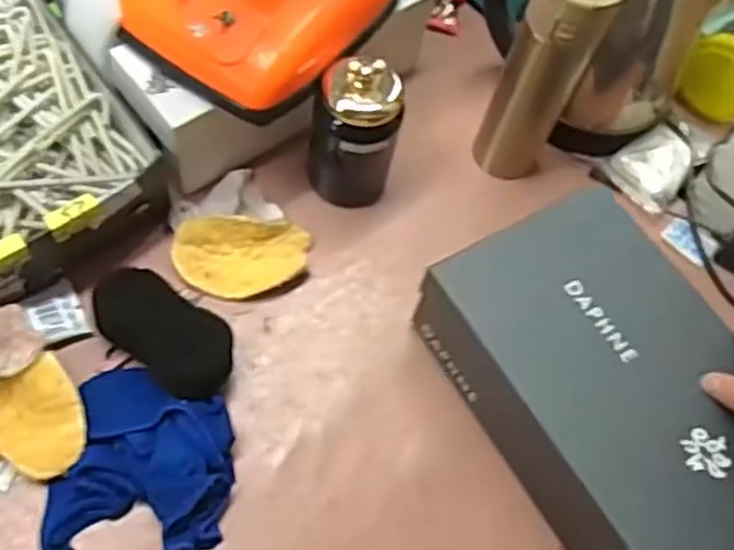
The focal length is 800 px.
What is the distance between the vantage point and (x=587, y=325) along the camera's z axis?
61.3 centimetres

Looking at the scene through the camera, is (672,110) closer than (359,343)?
No

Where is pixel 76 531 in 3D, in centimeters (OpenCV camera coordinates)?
(-21.6, 18.8, 60.4)

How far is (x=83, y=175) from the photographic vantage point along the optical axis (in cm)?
68.3

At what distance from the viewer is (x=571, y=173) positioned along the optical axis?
79.0 centimetres

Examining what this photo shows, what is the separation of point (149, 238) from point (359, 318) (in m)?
0.202

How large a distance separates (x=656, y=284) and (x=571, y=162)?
0.210 meters

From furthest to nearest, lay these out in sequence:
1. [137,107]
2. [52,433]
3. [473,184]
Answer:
[473,184], [137,107], [52,433]

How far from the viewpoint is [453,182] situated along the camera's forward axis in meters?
0.781

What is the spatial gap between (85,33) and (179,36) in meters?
0.107

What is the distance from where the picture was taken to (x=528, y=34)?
0.640 metres

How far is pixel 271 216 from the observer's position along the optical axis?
0.712 m

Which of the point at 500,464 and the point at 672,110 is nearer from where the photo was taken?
the point at 500,464

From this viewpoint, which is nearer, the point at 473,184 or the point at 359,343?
the point at 359,343

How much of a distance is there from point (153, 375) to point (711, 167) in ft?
1.754

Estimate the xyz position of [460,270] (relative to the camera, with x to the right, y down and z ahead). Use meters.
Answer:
(0.070, -0.005, 0.612)

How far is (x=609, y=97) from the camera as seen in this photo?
2.569 feet

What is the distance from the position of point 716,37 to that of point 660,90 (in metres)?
0.082

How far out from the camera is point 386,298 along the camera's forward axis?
0.709 meters

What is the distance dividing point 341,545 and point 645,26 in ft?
1.679

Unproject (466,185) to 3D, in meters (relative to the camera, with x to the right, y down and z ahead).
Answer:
(0.096, -0.089, 0.779)

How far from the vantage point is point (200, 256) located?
69.8 centimetres

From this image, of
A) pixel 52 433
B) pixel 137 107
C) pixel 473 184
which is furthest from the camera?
pixel 473 184
